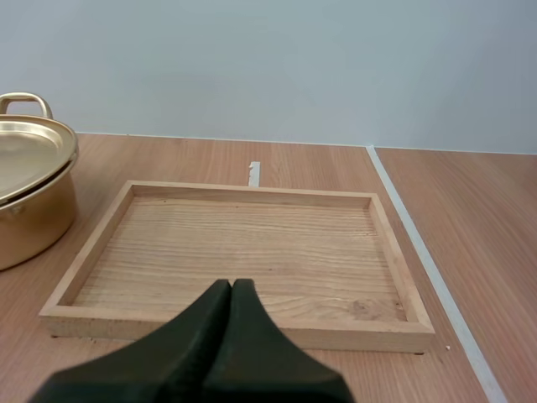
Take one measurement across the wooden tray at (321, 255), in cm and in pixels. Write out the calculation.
True size: about 25.9 cm
Opposite edges: (77, 257), (409, 274)
Size in pixels = sqrt((409 - 77)^2 + (274 - 257)^2) = 332 px
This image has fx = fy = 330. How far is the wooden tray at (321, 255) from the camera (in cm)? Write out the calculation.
Distance = focal length * true size / size in pixels = 330 * 25.9 / 332 = 25.7 cm
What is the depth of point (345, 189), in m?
0.383
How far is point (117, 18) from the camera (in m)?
0.369
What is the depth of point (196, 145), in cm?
45.0
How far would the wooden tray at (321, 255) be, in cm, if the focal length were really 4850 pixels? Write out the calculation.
Distance = focal length * true size / size in pixels = 4850 * 25.9 / 332 = 378.4 cm
